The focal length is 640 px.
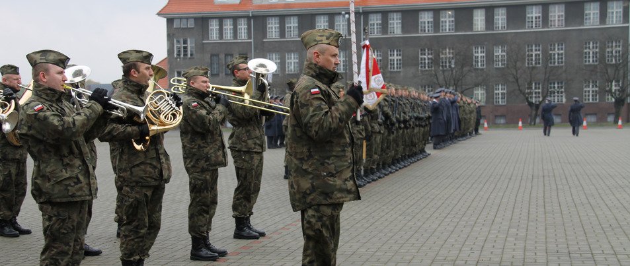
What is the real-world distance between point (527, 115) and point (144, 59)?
54.6 metres

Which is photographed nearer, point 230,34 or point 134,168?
point 134,168

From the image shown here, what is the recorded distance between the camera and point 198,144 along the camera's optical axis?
6617mm

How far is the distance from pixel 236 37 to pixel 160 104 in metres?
54.6

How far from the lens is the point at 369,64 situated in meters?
4.68

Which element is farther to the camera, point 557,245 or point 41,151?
point 557,245

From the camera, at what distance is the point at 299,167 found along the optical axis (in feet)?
15.0

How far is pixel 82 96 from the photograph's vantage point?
6246 millimetres

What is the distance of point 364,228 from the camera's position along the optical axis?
812 cm

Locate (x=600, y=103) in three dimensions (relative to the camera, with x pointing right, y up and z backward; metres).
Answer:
(24.73, 2.52, -55.00)

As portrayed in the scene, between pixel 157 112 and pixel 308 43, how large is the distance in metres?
1.98

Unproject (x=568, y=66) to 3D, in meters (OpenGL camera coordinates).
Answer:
(21.97, 5.72, -54.97)

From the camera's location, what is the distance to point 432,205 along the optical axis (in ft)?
32.3

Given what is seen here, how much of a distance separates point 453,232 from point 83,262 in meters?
4.23

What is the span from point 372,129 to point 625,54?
151 ft

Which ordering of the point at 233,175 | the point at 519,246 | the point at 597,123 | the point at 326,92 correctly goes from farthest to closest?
1. the point at 597,123
2. the point at 233,175
3. the point at 519,246
4. the point at 326,92

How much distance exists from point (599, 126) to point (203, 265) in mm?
44395

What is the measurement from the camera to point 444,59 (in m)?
56.1

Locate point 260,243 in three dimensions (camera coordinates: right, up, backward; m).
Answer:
(-0.63, -1.27, -7.33)

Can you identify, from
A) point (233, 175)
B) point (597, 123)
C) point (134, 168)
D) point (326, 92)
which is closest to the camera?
point (326, 92)

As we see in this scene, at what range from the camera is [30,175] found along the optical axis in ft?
48.9

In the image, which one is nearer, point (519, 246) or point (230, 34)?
point (519, 246)

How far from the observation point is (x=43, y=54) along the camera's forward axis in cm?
496
